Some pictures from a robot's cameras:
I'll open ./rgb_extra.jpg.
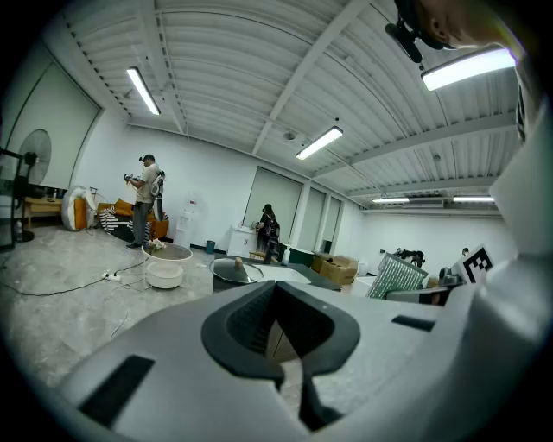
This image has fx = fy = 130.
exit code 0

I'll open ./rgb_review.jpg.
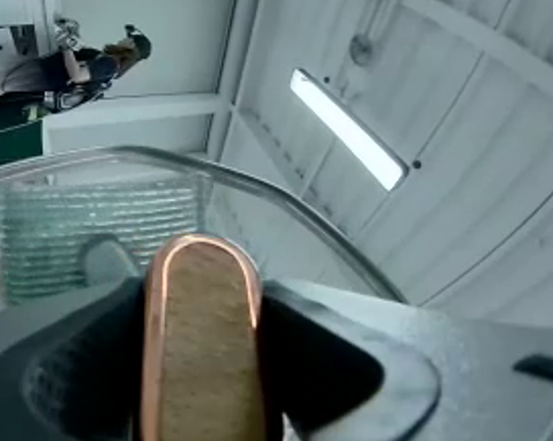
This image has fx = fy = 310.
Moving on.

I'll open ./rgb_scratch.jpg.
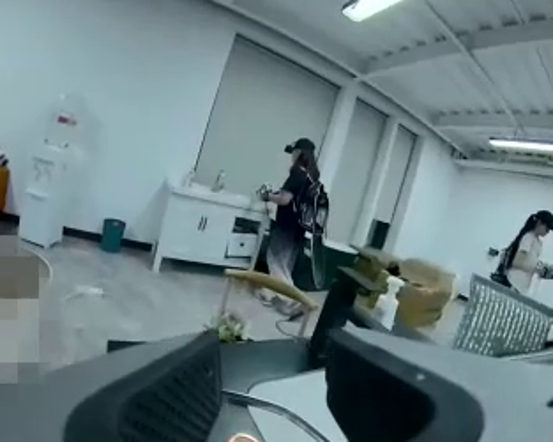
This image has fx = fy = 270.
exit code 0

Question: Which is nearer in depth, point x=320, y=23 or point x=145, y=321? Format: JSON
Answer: {"value": "point x=145, y=321"}

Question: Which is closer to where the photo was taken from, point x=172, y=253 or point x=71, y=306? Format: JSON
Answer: {"value": "point x=71, y=306"}

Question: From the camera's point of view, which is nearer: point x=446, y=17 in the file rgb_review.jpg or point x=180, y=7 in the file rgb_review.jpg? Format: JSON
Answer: {"value": "point x=446, y=17 in the file rgb_review.jpg"}

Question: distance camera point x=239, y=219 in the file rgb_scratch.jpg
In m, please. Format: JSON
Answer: {"value_m": 2.55}

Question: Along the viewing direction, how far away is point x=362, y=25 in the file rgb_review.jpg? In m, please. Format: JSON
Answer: {"value_m": 1.95}

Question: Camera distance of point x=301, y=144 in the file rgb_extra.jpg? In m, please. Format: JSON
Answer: {"value_m": 2.63}

